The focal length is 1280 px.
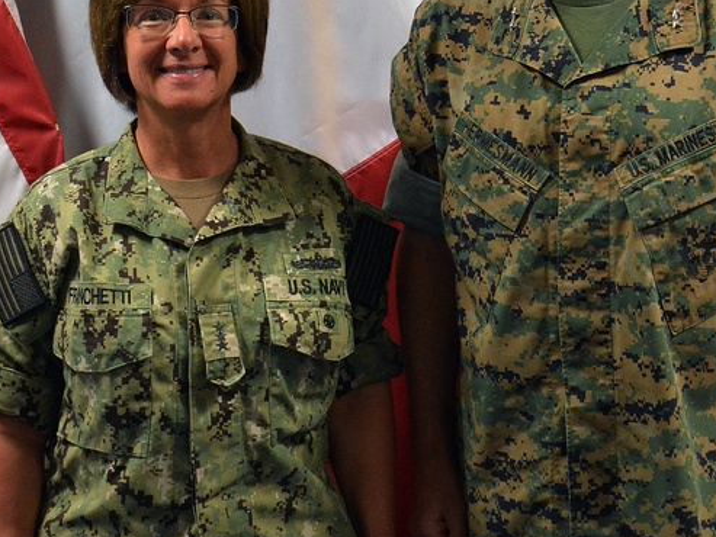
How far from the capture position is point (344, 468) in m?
1.56

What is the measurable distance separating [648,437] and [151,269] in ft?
1.84

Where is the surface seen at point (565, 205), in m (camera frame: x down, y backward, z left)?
(-0.07, -1.35, -0.22)

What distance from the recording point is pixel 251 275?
1.41m

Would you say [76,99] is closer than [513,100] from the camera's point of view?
No

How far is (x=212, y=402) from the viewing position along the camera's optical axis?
1.38 metres

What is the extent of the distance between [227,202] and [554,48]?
40cm

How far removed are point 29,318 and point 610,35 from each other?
696mm

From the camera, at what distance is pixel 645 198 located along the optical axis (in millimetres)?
1326

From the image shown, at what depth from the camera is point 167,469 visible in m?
1.39

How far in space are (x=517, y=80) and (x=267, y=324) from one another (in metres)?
0.38

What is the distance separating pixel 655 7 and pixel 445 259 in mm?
394

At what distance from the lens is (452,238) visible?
1.46 meters

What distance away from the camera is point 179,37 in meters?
1.39

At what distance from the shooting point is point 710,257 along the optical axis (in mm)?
1342

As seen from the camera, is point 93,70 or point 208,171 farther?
point 93,70

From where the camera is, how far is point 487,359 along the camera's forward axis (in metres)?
1.42

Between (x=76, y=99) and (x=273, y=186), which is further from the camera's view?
(x=76, y=99)

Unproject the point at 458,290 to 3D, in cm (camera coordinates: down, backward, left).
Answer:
(3, -149, -12)

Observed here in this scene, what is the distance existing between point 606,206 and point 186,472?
53cm

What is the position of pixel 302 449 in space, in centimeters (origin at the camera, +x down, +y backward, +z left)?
(20, -143, 6)
